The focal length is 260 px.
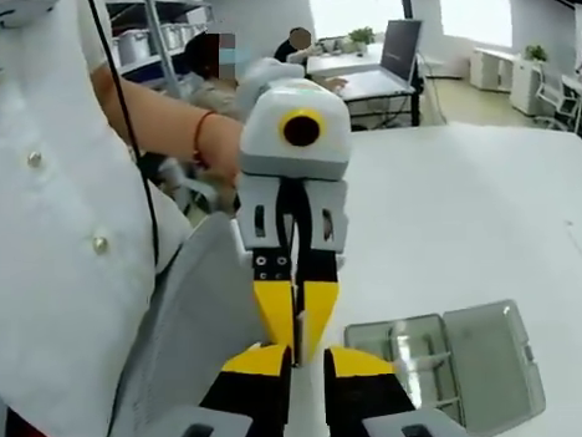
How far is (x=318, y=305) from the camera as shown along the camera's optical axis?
14.3 cm

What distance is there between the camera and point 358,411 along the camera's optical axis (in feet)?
0.196

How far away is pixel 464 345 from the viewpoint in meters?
0.232

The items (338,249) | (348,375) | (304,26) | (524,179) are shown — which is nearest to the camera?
(348,375)

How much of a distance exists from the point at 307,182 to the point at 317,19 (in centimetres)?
479.0

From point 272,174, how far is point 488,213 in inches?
17.63

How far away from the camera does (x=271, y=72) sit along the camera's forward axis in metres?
0.166

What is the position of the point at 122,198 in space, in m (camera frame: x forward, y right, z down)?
(0.204, -0.153, -0.019)

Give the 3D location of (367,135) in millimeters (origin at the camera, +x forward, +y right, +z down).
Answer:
(736, 225, -251)

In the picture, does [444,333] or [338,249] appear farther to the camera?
[444,333]

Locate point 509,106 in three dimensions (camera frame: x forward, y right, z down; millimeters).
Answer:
(2600, 3150, -1711)

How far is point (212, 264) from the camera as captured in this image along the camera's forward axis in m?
0.312

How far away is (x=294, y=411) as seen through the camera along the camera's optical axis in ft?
0.825

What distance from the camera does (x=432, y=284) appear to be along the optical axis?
1.105 ft

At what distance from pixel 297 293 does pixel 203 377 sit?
0.184 metres

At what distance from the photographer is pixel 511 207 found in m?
0.398

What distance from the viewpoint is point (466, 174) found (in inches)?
19.89

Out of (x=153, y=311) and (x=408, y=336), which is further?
(x=408, y=336)

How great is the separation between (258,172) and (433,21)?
512.6 cm

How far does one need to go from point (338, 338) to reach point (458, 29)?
529.7cm

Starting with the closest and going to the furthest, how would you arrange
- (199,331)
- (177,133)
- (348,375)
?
1. (348,375)
2. (199,331)
3. (177,133)

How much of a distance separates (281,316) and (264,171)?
101 millimetres

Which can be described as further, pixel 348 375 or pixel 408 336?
pixel 408 336
